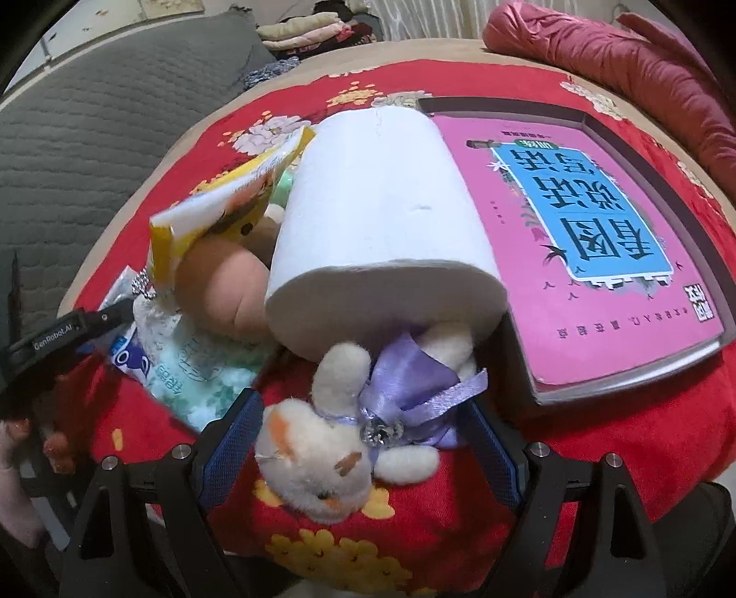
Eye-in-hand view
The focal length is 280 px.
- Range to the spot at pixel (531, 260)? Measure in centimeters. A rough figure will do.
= 14
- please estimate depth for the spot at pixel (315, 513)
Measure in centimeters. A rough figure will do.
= 9
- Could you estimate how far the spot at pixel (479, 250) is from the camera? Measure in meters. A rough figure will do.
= 0.08
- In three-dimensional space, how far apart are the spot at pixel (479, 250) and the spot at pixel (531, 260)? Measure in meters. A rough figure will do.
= 0.09
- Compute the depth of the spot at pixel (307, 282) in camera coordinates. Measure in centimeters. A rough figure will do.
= 8
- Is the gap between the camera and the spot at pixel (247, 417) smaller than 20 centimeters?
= Yes
